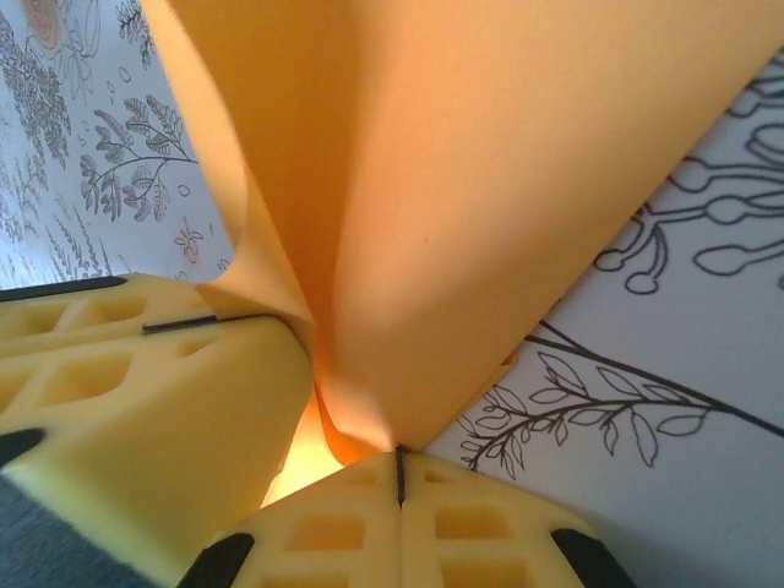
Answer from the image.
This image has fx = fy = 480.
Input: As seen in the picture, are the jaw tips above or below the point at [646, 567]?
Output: above
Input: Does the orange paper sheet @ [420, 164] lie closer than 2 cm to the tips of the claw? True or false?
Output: false
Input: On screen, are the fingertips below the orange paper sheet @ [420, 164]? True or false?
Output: true
